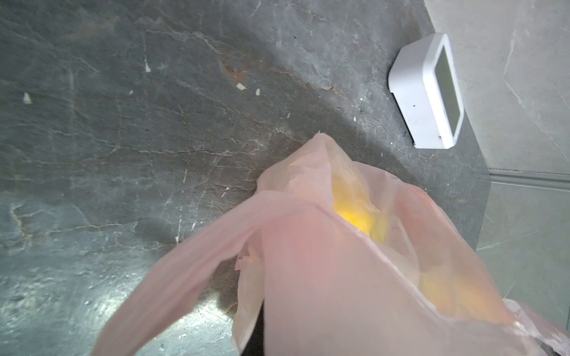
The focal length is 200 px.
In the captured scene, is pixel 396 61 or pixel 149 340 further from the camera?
pixel 396 61

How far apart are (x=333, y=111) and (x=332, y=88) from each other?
22 millimetres

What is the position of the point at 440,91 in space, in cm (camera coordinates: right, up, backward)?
(18.5, 8.7, -23.8)

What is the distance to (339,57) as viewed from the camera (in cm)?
20.7

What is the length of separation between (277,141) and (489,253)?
85.5 cm

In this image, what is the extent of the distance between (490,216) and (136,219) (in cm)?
94.3

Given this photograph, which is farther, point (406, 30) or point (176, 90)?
point (406, 30)

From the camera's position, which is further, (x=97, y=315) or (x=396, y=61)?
(x=396, y=61)

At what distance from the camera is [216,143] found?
14.6 cm

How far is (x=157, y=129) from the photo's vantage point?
0.411 feet

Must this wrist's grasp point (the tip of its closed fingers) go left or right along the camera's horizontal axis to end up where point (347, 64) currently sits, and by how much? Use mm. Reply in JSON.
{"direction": "right", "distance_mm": 68}

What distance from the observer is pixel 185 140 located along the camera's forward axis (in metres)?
0.134

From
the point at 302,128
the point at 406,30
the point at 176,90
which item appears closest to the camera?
the point at 176,90

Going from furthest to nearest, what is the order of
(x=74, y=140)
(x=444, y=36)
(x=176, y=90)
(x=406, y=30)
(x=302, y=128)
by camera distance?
(x=406, y=30), (x=444, y=36), (x=302, y=128), (x=176, y=90), (x=74, y=140)

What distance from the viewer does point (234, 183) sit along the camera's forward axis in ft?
0.512

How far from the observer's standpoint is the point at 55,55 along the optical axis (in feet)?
0.324

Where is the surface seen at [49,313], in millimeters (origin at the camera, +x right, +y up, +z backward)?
(-125, -72, -106)

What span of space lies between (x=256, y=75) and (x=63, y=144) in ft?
0.400

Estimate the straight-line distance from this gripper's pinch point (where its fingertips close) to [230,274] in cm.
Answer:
8.5

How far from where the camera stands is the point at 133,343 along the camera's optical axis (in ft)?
0.422

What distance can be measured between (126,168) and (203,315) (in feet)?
0.374

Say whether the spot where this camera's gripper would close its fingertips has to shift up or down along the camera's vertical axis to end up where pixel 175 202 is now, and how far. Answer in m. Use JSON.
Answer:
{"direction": "up", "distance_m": 0.030}

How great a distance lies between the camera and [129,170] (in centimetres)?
11.9

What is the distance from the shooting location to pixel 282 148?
0.178 metres

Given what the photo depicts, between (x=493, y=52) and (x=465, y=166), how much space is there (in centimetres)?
23.5

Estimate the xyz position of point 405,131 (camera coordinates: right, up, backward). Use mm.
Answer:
(180, 53, -298)

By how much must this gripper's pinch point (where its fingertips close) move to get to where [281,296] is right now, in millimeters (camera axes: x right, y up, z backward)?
(-1, 4, 15)
